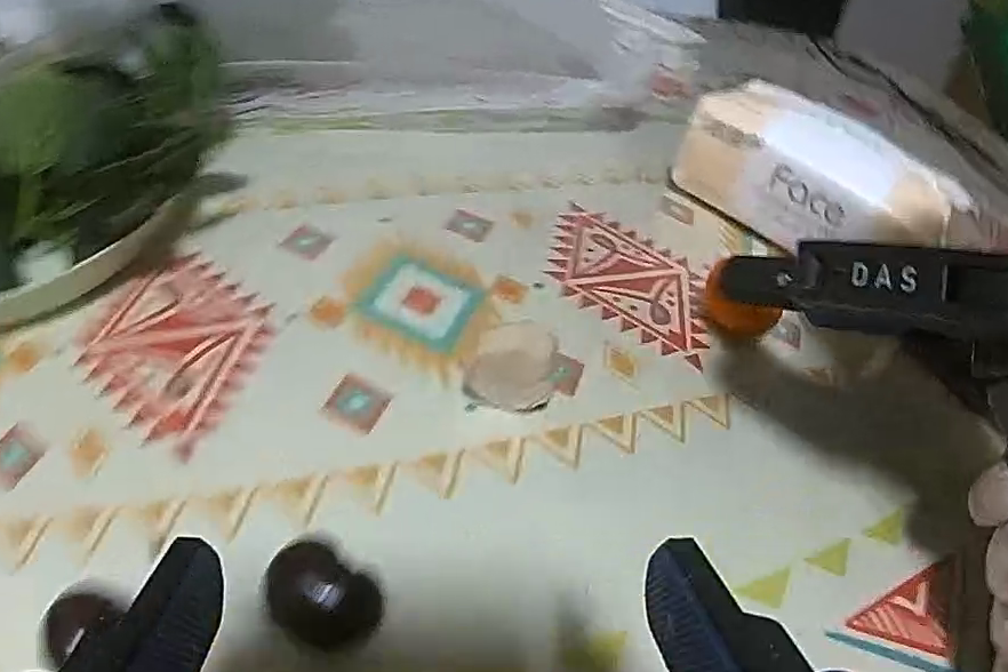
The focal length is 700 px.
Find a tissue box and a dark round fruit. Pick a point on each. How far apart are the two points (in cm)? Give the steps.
Tissue box: pixel (822, 148), depth ~ 28.9 cm
Dark round fruit: pixel (320, 601), depth ~ 15.4 cm
Gap in the image plane ~ 26.3 cm
Depth gap = 28.9 - 15.4 = 13.5 cm
Distance = sqrt(gap in the image plane**2 + depth gap**2) = sqrt(26.3**2 + 13.5**2) = 29.6 cm
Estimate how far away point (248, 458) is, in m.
0.204
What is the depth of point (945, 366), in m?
0.275
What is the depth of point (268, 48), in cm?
32.2
